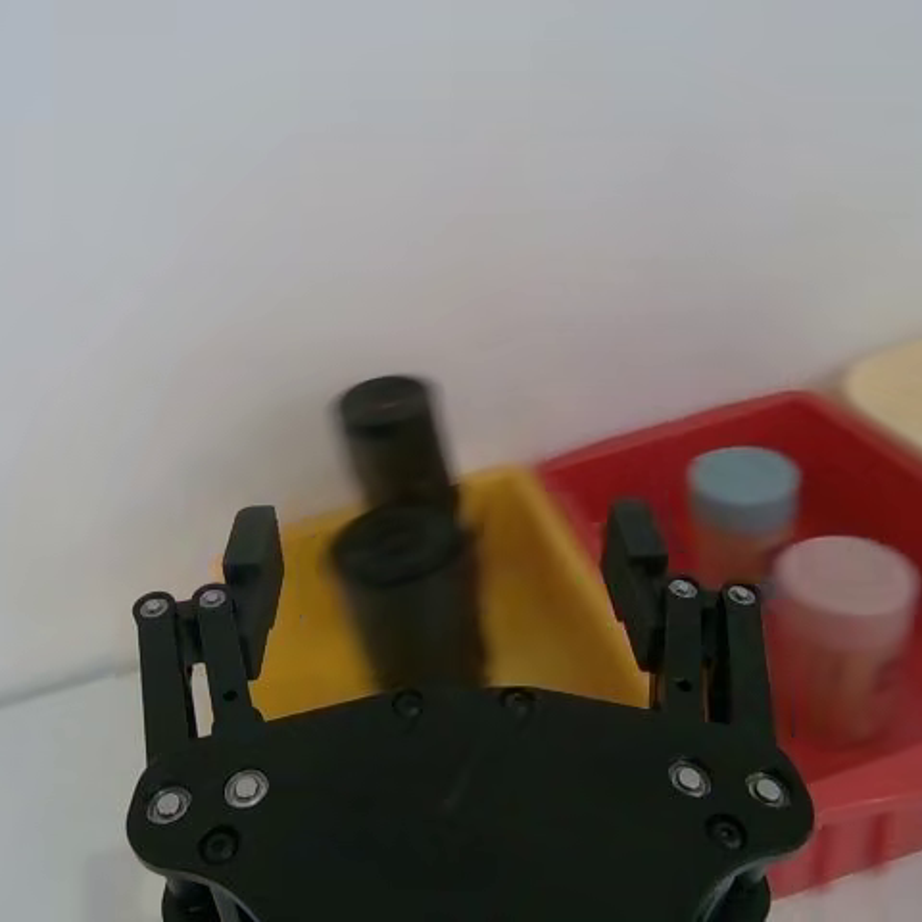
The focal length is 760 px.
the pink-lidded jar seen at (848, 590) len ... 9.0 cm.
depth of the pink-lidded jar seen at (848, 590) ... 30.2 cm.
